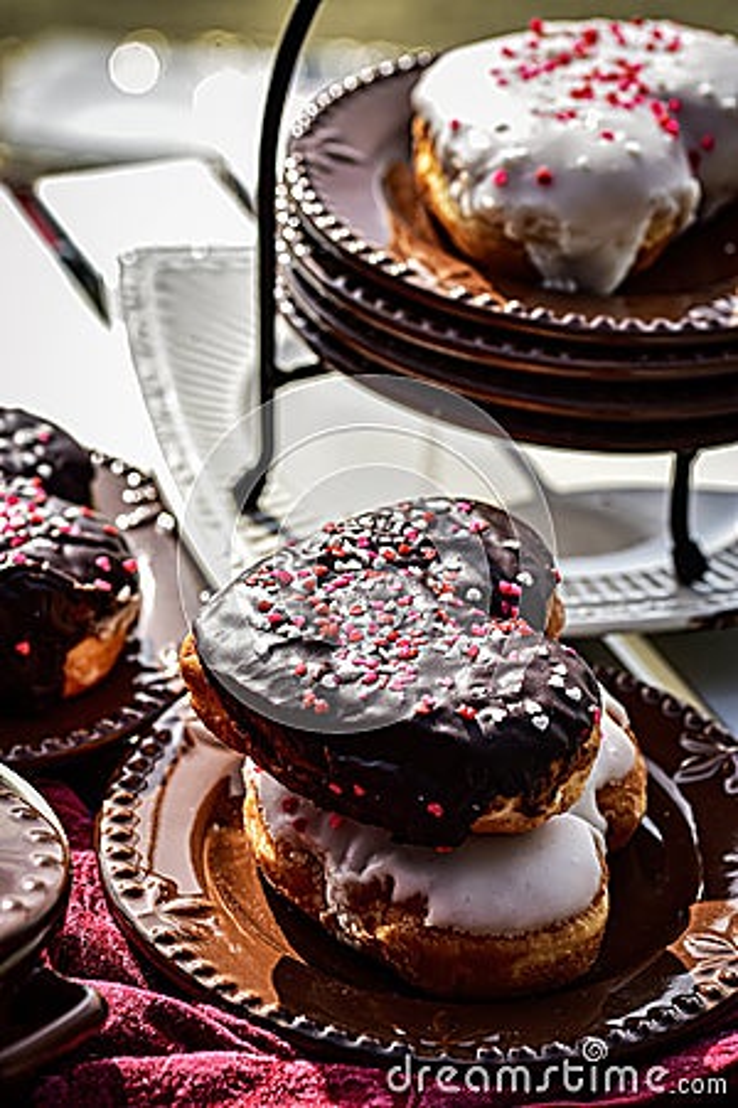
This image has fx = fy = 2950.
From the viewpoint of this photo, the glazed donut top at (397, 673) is 0.67 meters away.
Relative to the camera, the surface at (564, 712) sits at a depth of 0.66 meters.
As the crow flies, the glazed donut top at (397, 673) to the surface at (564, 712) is 0.04 meters.
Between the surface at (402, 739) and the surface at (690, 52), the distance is 0.35 meters.
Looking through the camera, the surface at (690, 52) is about 0.93 meters away.
